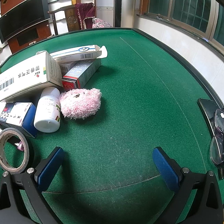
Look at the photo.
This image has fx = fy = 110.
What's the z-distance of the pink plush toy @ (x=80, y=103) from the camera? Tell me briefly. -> Measured from the camera, the pink plush toy @ (x=80, y=103) is 128 millimeters away.
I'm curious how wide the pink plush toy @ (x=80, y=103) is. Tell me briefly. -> The breadth of the pink plush toy @ (x=80, y=103) is about 53 millimeters.
